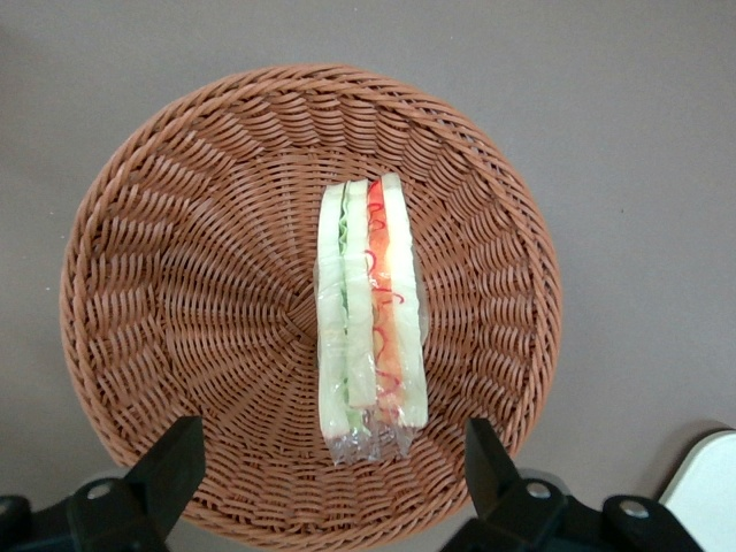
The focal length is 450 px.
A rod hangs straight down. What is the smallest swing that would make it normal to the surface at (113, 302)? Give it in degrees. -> 58 deg
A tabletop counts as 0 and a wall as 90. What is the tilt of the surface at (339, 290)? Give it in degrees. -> 45 deg
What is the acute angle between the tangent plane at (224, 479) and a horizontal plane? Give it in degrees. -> 55 deg
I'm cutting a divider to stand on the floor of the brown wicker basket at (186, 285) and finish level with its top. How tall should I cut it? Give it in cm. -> 4.4 centimetres
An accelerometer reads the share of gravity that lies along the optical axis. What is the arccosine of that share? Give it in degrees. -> 7 deg
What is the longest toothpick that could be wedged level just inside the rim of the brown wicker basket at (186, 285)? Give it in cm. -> 27.2 centimetres
